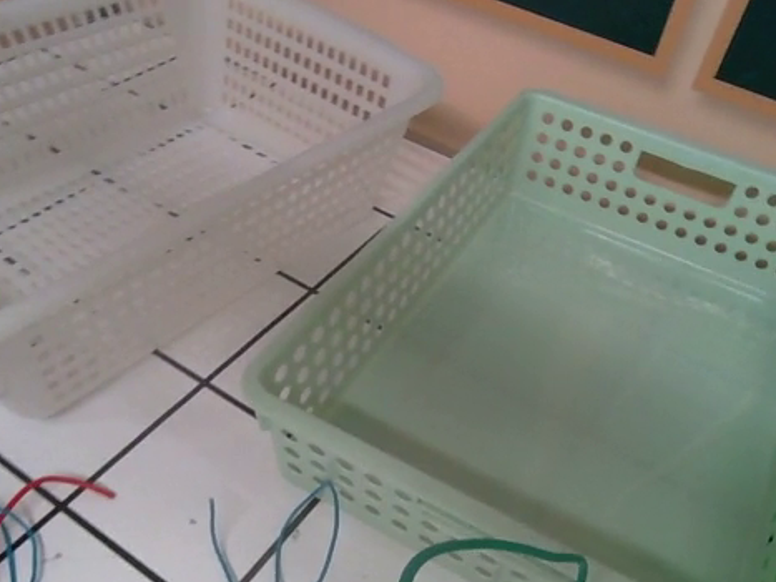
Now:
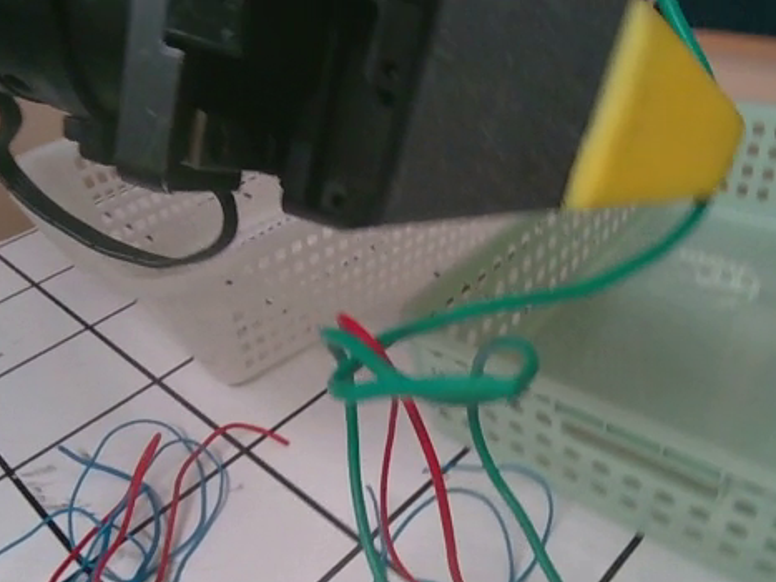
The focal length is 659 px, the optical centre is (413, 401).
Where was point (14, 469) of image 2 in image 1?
out of view
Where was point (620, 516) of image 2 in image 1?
[474, 577]
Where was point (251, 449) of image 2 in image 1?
[69, 504]
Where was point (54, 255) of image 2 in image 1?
out of view
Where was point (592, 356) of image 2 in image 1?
[443, 384]
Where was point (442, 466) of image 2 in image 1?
[294, 518]
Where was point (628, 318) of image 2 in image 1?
[478, 338]
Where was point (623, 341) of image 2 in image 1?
[474, 367]
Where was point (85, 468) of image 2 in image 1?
out of view
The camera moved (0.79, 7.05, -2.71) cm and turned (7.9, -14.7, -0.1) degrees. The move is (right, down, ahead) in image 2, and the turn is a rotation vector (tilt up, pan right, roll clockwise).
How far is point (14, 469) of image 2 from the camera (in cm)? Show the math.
Same point in image 1: out of view, so can't triangulate
Depth by eye ≈ 38.2 cm
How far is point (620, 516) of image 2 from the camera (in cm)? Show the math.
Same point in image 1: (474, 577)
Lens distortion: small
Corrected for the turn = (474, 577) rotated by (-7.9, 14.7, 0.1) degrees = (660, 694)
Disparity in y = 694 − 516 = 178 px
Pixels from centre = 694 − 401 = 293 px
Depth = (focal length × move down − pixels from centre × move ahead) ÷ disparity = (659 × 7.05 − 293 × (-2.71)) ÷ 178 = (4645.95 − (-794.03)) ÷ 178 = 5439.98 ÷ 178 = 30.6 cm
